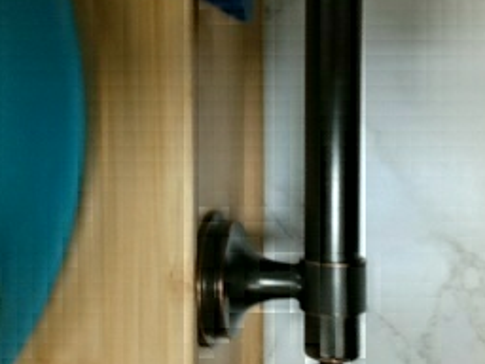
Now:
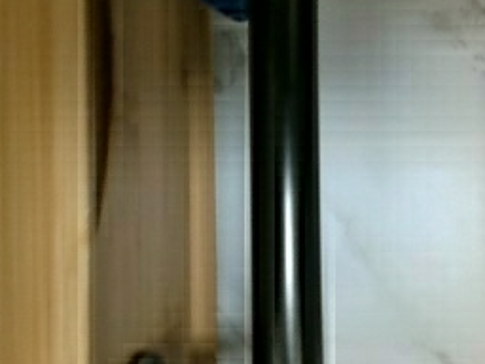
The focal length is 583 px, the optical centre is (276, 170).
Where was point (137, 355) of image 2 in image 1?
[211, 212]
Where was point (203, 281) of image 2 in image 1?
[255, 177]
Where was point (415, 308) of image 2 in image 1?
[434, 205]
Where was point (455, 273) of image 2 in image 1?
[470, 176]
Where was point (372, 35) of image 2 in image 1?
out of view
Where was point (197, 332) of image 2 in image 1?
[249, 217]
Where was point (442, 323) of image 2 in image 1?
[457, 218]
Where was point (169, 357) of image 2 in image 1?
[233, 226]
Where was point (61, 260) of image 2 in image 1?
[174, 112]
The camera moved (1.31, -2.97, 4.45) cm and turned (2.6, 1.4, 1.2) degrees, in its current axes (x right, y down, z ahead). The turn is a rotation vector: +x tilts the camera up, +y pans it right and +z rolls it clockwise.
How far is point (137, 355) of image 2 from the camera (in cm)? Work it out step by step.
In image 1: (211, 212)
Lens distortion: small
With the camera's turn undone = (211, 212) rotated by (-2.6, -1.4, -1.2) degrees = (197, 240)
Disparity in y = 240 − 355 = -115 px
Pixels from centre = 240 − 170 = 70 px
Depth = (focal length × move down − pixels from centre × move ahead) ÷ disparity = (583 × (-2.97) − 70 × 4.45) ÷ (-115) = (-1731.51 − 311.5) ÷ (-115) = -2043.01 ÷ (-115) = 17.8 cm
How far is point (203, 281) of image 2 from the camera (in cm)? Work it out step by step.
In image 1: (255, 177)
Lens distortion: small
With the camera's turn undone = (255, 177) rotated by (-2.6, -1.4, -1.2) degrees = (241, 204)
Disparity in y = 204 − 281 = -77 px
Pixels from centre = 204 − 170 = 34 px
Depth = (focal length × move down − pixels from centre × move ahead) ÷ disparity = (583 × (-2.97) − 34 × 4.45) ÷ (-77) = (-1731.51 − 151.3) ÷ (-77) = -1882.81 ÷ (-77) = 24.5 cm
